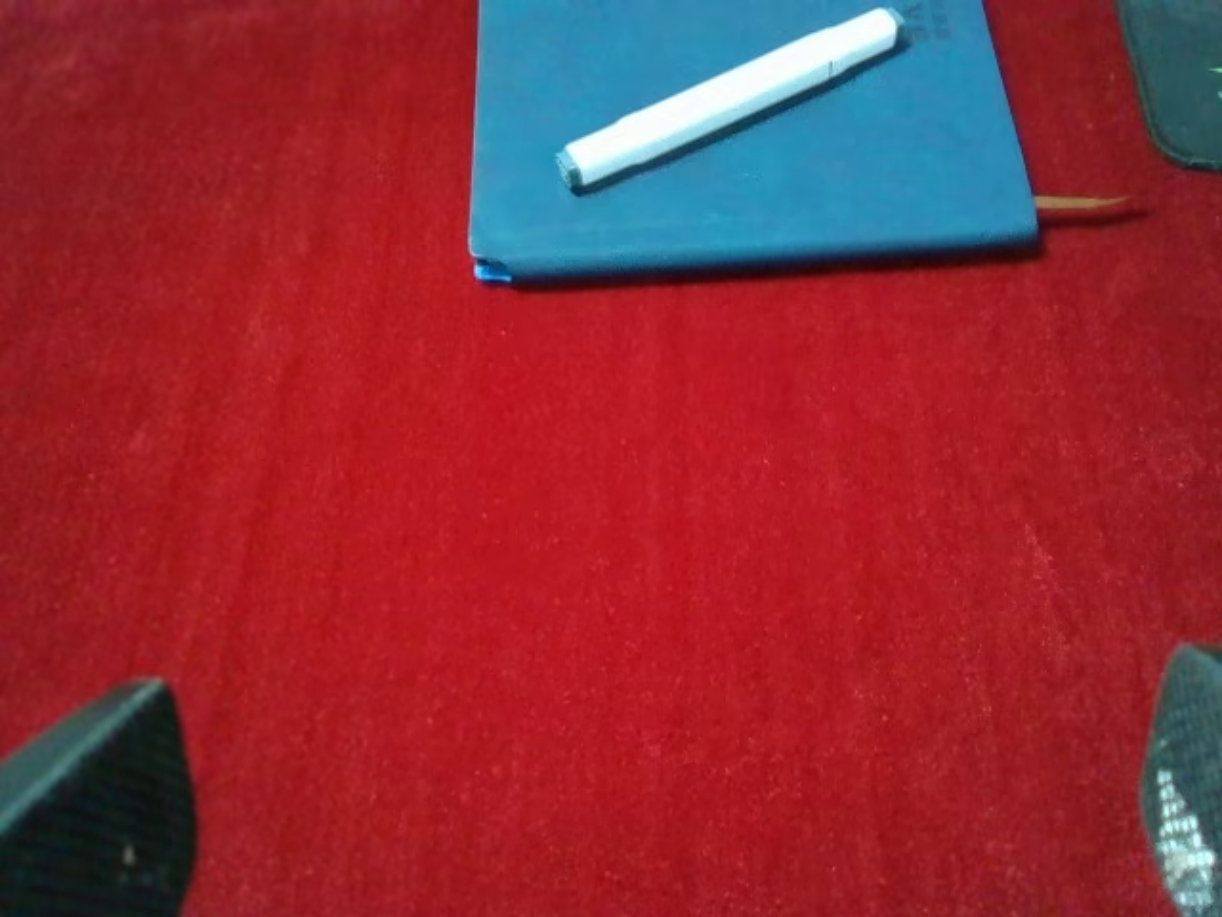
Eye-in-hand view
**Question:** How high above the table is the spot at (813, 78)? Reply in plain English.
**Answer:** It's 22 millimeters up.

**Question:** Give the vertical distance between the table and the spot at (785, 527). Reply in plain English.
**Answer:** It's 0 millimeters up.

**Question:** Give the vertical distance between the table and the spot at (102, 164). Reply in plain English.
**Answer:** It's 0 millimeters up.

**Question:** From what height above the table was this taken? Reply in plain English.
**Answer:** The camera is at 345 millimeters.

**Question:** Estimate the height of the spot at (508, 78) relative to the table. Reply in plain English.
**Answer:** It's 17 millimeters up.

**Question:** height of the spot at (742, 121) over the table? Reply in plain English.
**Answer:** Its height is 17 millimeters.

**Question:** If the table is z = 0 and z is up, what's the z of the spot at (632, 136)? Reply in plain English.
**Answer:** It's 28 millimeters up.

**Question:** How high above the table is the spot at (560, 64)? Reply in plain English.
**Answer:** Its height is 16 millimeters.

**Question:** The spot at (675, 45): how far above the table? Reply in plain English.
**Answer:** Its height is 16 millimeters.

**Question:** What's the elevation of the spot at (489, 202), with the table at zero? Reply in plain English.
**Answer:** It's 16 millimeters up.

